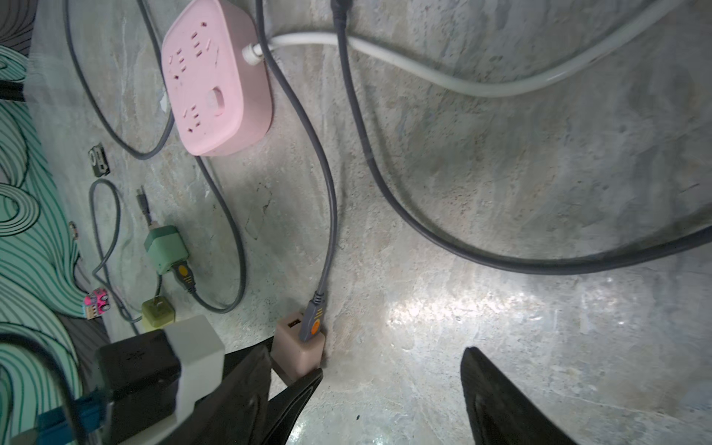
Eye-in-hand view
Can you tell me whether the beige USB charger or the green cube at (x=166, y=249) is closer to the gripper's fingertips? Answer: the beige USB charger
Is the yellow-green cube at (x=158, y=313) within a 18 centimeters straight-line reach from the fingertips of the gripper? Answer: no
